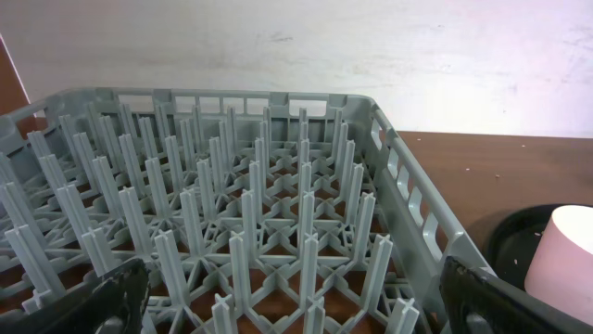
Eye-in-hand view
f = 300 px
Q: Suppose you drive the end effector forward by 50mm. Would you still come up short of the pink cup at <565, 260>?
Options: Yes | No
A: Yes
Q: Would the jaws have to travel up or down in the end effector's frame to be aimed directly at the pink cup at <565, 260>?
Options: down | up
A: down
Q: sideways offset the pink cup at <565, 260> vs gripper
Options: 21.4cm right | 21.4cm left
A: 21.4cm right
